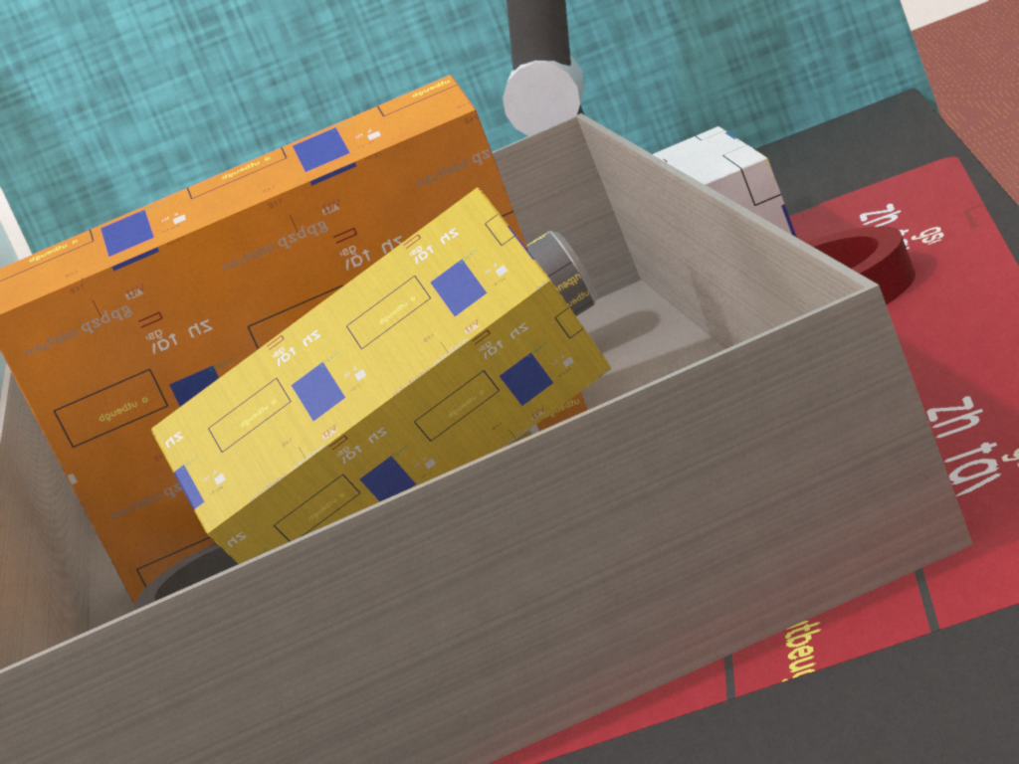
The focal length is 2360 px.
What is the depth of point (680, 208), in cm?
129.3
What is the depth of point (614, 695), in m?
0.969
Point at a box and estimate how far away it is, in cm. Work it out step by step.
Position in the image: (382, 386)
Edges: (205, 529), (546, 276)
Apparent size = sqrt((546 - 205)^2 + (529 - 276)^2) = 425 px
Actual size: about 18.5 cm
Distance from the camera = focal length * actual size / apparent size = 2360 * 18.5 / 425 = 102.7 cm
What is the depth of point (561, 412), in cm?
133.5
